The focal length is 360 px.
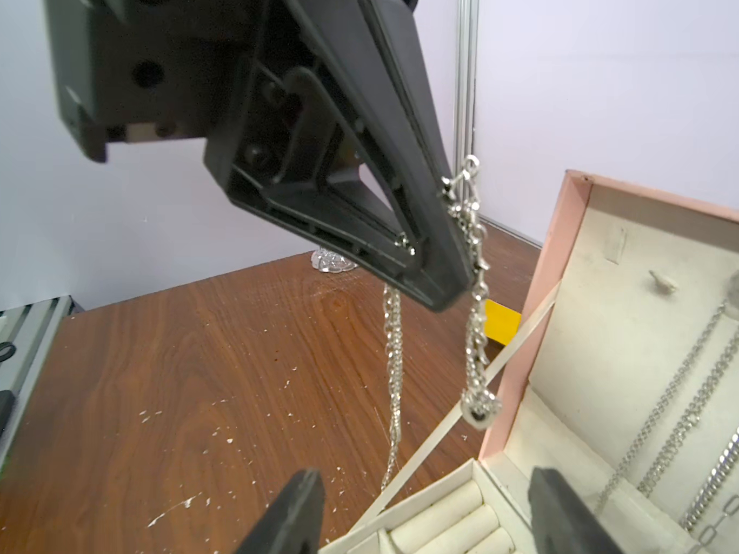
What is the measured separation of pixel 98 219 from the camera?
1.827 ft

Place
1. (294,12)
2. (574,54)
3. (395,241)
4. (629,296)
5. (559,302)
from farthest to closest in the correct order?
1. (574,54)
2. (559,302)
3. (629,296)
4. (395,241)
5. (294,12)

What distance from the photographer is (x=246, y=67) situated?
9.7 centimetres

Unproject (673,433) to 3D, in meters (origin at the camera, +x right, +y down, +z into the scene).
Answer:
(0.132, 0.063, 0.144)

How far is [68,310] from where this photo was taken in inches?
22.95

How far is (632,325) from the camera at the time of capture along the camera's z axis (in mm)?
159

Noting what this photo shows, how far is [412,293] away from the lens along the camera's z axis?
107 mm

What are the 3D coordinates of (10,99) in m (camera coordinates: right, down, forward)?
(-0.417, -0.194, 0.473)

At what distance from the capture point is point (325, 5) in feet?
0.29

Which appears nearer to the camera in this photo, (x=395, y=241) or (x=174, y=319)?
(x=395, y=241)

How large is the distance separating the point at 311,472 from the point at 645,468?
15.7 centimetres

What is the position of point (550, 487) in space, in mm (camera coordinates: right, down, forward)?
(41, 45, 79)

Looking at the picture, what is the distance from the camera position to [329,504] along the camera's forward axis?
0.30 m

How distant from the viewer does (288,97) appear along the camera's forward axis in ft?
0.33

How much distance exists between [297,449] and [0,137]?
0.50 m

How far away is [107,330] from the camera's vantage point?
1.793ft

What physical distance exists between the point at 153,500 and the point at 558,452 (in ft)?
1.05

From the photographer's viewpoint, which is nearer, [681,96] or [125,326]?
[681,96]

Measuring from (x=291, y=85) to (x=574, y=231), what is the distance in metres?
0.16

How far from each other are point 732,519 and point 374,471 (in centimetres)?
24.7

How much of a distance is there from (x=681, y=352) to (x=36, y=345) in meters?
0.67

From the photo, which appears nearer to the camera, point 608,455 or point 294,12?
point 294,12

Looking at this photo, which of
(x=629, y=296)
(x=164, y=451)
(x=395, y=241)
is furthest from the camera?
(x=164, y=451)
